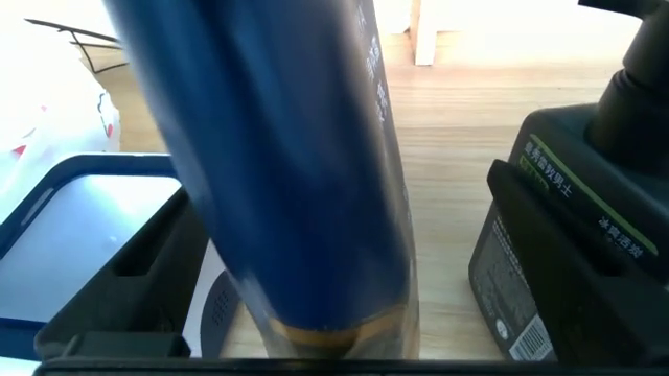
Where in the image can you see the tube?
[293,156]

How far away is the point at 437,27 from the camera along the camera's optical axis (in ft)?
1.11

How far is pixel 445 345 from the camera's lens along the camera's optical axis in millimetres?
174

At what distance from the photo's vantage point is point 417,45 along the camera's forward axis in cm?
35.1

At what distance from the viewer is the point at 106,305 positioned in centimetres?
7.3

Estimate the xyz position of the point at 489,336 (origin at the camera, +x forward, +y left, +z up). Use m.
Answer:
(0.179, -0.083, -0.078)

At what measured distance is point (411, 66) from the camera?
368 millimetres

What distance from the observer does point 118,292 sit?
0.249ft

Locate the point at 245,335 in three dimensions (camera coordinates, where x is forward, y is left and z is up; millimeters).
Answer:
(181, 46, -78)

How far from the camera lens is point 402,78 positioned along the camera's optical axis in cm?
37.1

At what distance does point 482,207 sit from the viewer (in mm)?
255
